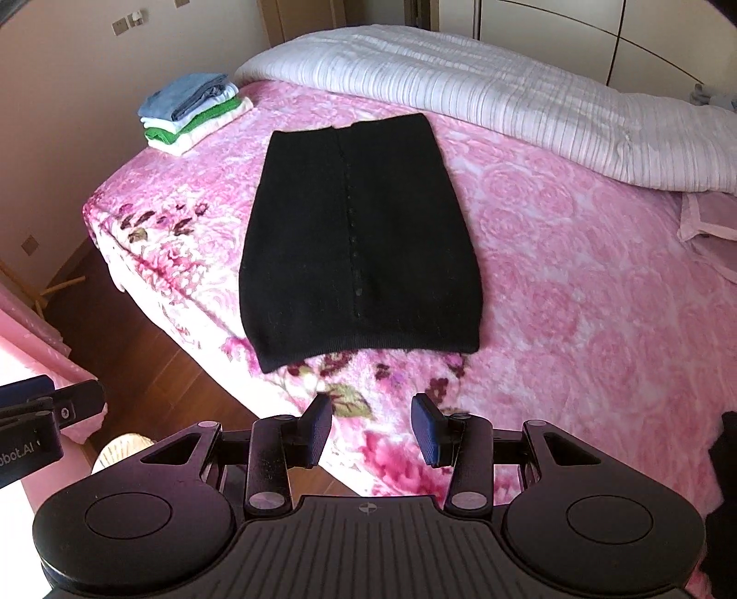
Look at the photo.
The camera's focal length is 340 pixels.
The distance from the camera to the point at x=458, y=341 is forty-seven centimetres.
In camera coordinates, the point at x=85, y=262 has a depth of one hundred thirty-nine centimetres.
The front-to-back separation from the point at x=532, y=449 back to the point at x=145, y=409 is ninety-one centimetres.
The distance between the lens and the point at x=607, y=306 is fifty-one centimetres.
